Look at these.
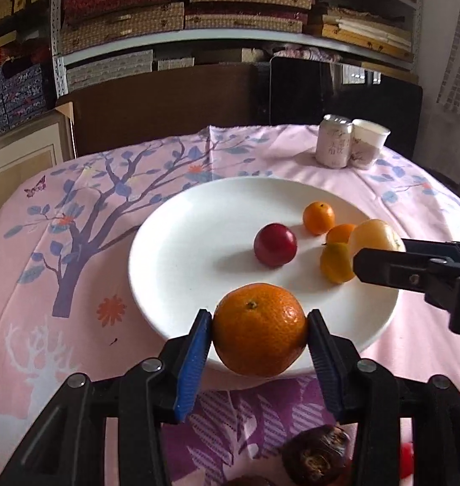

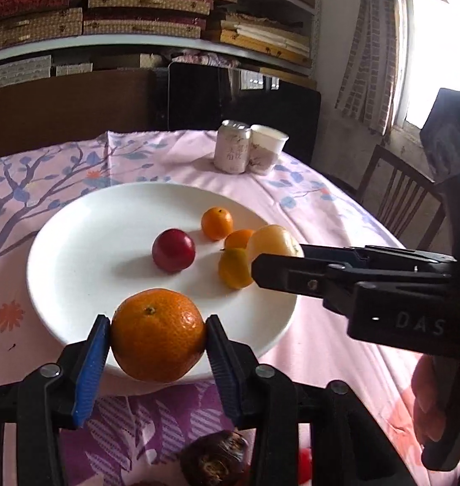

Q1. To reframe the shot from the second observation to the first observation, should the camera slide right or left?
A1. left

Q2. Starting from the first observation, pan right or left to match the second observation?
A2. right

